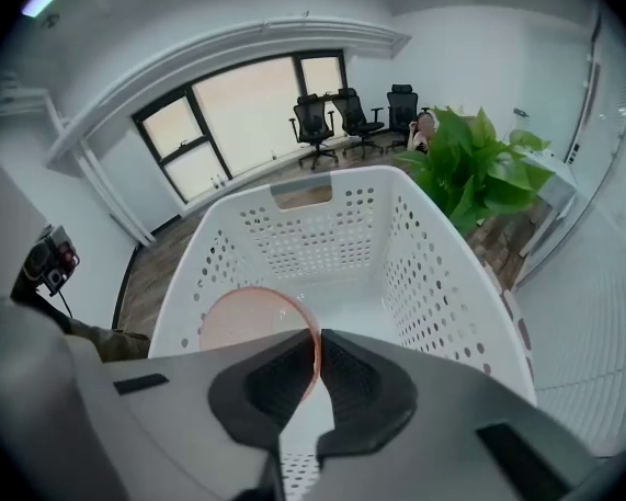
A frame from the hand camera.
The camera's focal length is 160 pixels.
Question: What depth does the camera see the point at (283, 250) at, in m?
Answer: 0.282 metres or so.

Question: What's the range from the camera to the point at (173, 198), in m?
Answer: I'd say 2.197 metres.

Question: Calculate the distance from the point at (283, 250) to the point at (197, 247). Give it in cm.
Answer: Somewhere around 13.9 centimetres.

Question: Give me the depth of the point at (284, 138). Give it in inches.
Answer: About 103.3 inches.

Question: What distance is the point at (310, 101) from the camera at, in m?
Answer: It's roughly 2.140 metres from the lens.

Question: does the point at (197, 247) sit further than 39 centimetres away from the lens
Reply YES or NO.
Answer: NO

